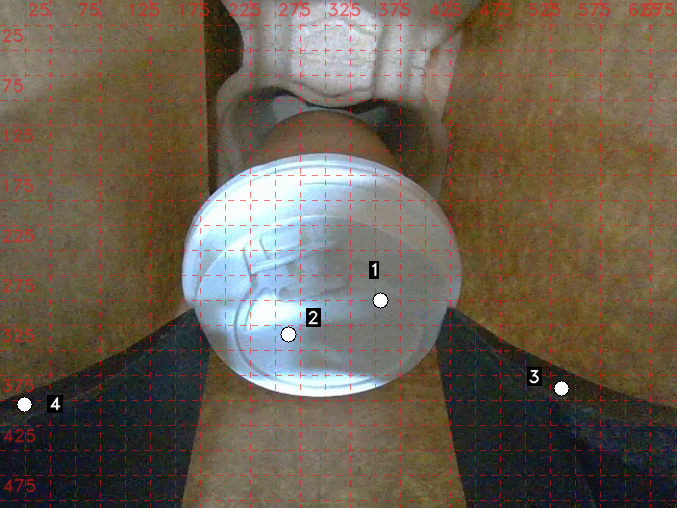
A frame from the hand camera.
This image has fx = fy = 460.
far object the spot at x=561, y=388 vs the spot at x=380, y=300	the spot at x=380, y=300
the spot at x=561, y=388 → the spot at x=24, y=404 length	4 inches
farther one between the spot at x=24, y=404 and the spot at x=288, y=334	the spot at x=288, y=334
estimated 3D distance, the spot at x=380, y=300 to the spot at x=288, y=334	1 inch
